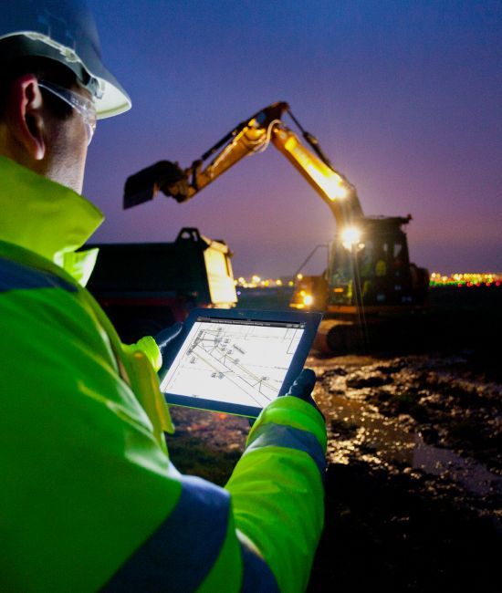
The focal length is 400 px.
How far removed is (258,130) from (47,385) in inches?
472

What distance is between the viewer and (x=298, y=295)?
1271 centimetres

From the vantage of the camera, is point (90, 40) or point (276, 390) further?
point (276, 390)

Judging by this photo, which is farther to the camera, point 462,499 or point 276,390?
point 462,499

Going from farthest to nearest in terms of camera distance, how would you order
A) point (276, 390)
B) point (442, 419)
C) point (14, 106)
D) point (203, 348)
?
1. point (442, 419)
2. point (203, 348)
3. point (276, 390)
4. point (14, 106)

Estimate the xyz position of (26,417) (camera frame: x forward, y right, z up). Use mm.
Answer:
(521, -290, -156)

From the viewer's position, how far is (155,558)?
1.89 feet

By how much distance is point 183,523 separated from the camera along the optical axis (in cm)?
61

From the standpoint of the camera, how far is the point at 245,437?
484cm

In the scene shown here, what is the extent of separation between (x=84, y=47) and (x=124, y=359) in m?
0.99

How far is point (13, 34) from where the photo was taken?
3.24ft

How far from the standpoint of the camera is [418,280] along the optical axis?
12.4 m

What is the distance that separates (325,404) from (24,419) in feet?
20.1

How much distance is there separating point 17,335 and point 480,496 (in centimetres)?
405

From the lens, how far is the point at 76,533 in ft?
1.72

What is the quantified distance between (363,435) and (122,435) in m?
4.87

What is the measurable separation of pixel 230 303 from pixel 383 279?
462cm

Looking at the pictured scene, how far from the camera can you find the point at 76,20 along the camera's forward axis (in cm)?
118

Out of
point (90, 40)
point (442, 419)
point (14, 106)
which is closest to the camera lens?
point (14, 106)

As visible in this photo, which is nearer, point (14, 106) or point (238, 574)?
point (238, 574)

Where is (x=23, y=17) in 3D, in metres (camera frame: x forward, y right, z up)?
(1.04, -0.59, 0.72)

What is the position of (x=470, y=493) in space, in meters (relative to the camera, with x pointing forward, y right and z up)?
(3.52, 1.92, -1.72)

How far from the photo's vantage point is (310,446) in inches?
39.8
